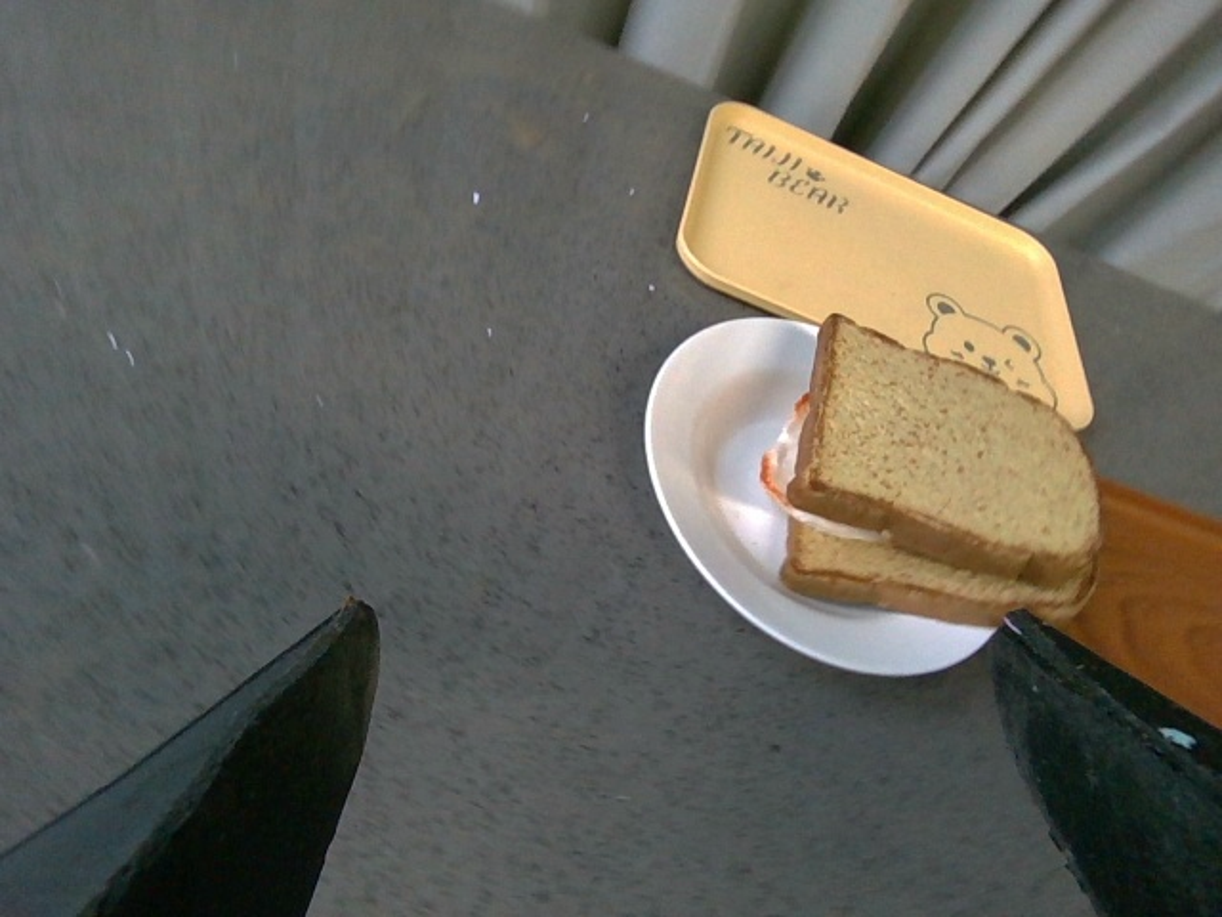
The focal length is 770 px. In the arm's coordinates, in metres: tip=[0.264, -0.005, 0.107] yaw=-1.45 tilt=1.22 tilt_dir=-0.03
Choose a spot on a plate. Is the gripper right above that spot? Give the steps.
Plate: pixel (715, 447)
Going straight down, the gripper lands at: (391, 882)
Error right in the image ≈ 0.121 m
Error up in the image ≈ 0.200 m
Image right, in the arm's axes = (cos(yaw), sin(yaw)) = (cos(-1.45), sin(-1.45)) = (0.121, -0.993)
Image up, in the arm's axes = (-sin(yaw), cos(yaw)) = (0.993, 0.121)
Move = error right × image right + error up × image up = 0.121 × (0.121, -0.993) + 0.200 × (0.993, 0.121) = (0.213, -0.096) m
Target = tip + move = (0.264, -0.005) + (0.213, -0.096) = (0.477, -0.101) m
Length of the move = √(0.213² + (-0.096)²) = 0.234 m
Lined up (within 0.02 m)? 0.234 ≥ 0.02, so no
